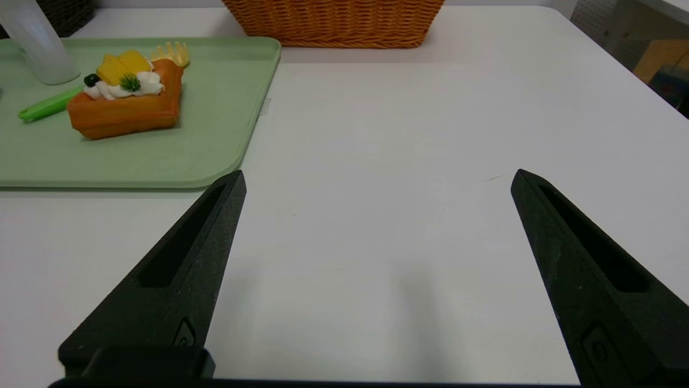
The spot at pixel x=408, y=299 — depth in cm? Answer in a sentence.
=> Relative to the camera, the spot at pixel x=408, y=299 sits at a depth of 19.5 centimetres.
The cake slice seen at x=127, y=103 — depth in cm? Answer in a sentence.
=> Relative to the camera, the cake slice seen at x=127, y=103 sits at a depth of 28.5 centimetres.
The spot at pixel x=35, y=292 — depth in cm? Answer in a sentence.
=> Relative to the camera, the spot at pixel x=35, y=292 sits at a depth of 20.2 centimetres.
